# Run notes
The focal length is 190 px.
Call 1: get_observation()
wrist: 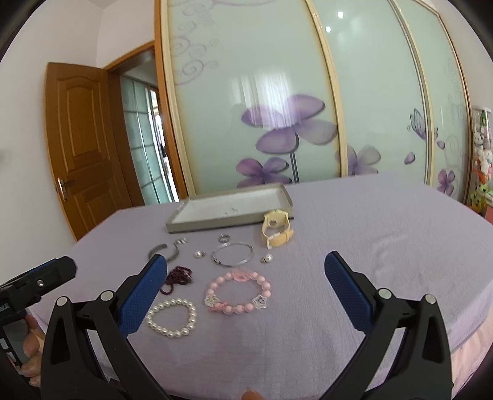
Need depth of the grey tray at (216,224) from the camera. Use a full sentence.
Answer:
Measured from the camera, the grey tray at (216,224) is 16.2 in away.
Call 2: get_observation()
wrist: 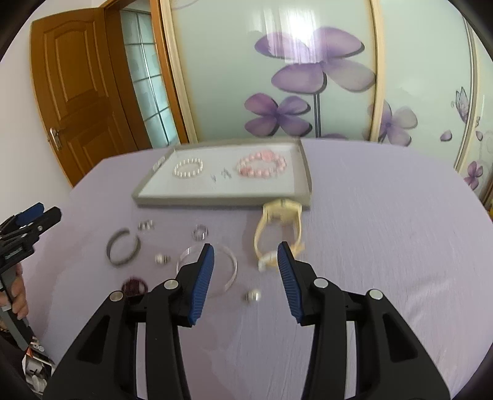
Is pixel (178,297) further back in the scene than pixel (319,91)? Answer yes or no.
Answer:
no
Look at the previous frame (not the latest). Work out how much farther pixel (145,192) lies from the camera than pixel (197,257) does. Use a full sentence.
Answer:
From the viewpoint, pixel (145,192) is farther than pixel (197,257) by approximately 74.3 in.
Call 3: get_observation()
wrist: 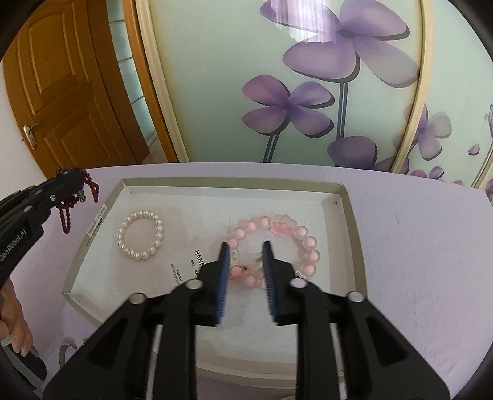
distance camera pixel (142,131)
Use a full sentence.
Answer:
In camera coordinates, pixel (142,131) has a depth of 68.9 in.
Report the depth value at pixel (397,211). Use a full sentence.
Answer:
The image puts pixel (397,211) at a depth of 7.3 in.
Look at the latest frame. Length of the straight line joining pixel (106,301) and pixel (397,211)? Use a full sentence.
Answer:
As the crow flies, pixel (106,301) to pixel (397,211) is 14.1 in.
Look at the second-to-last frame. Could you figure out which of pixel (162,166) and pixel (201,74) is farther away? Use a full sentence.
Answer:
Between pixel (162,166) and pixel (201,74), the object deeper in the scene is pixel (201,74).
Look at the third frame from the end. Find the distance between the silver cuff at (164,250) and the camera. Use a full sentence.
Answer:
The depth of the silver cuff at (164,250) is 14.1 in.
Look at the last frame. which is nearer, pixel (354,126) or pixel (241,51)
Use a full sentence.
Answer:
Of pixel (354,126) and pixel (241,51), the lower depth value goes to pixel (241,51).
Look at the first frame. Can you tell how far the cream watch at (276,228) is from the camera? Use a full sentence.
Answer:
The cream watch at (276,228) appears at a camera distance of 14.9 in.
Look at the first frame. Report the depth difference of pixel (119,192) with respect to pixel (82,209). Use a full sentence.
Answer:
Along the optical axis, pixel (119,192) lies beyond pixel (82,209) by 18.2 in.
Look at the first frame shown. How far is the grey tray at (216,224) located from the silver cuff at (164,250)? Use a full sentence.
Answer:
Measured point to point, the grey tray at (216,224) and the silver cuff at (164,250) are 5.0 in apart.
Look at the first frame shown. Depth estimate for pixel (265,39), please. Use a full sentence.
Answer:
Looking through the camera, pixel (265,39) is about 27.6 in away.
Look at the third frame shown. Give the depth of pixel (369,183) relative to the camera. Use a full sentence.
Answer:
The camera is separated from pixel (369,183) by 8.7 in.
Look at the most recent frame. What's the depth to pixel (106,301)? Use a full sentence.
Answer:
The image puts pixel (106,301) at a depth of 5.6 in.
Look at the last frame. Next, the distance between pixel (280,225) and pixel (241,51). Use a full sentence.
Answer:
Pixel (280,225) and pixel (241,51) are 18.7 in apart.
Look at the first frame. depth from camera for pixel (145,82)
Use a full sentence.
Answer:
The image puts pixel (145,82) at a depth of 88.0 in.
